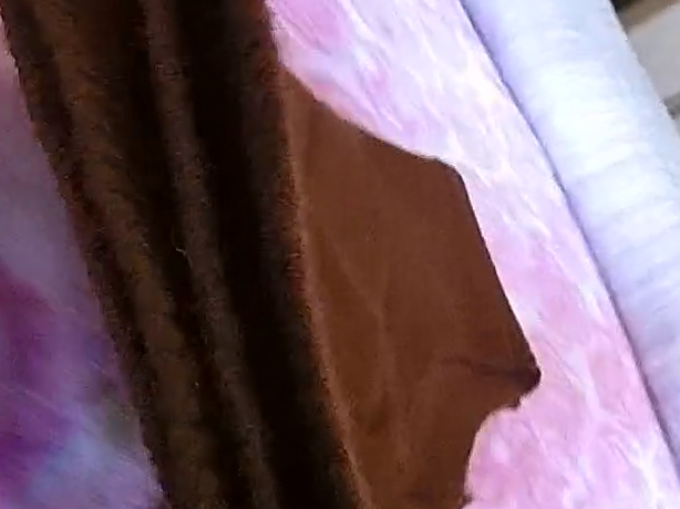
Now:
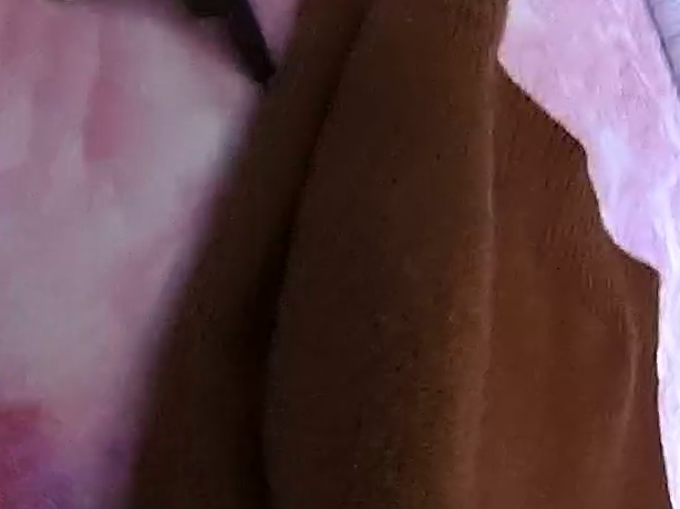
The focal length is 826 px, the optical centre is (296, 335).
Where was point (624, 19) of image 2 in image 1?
[526, 214]
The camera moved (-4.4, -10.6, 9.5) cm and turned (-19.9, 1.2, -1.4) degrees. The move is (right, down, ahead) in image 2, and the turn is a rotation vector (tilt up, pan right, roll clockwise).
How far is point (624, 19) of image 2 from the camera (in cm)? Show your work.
In image 1: (526, 214)
Lens distortion: too large to triangulate
Depth by eye ~ 53.5 cm
